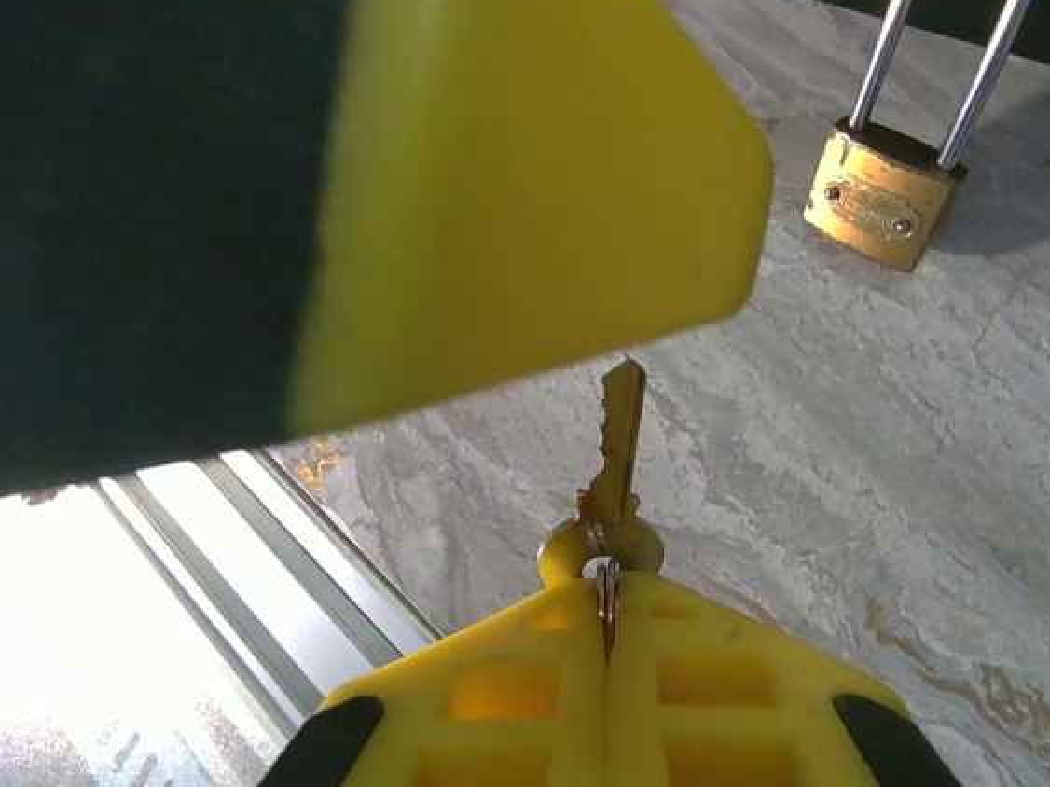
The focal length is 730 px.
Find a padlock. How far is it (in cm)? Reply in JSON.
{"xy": [881, 194], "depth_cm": 16.0}
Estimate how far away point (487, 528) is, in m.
0.208
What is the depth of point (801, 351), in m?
0.182
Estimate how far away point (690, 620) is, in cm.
7.9
